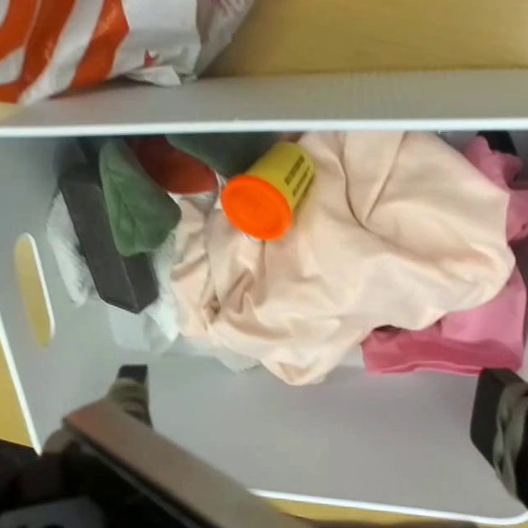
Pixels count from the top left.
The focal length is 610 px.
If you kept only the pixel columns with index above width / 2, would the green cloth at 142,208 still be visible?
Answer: no
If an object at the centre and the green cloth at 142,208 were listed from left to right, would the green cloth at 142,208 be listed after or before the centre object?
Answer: before
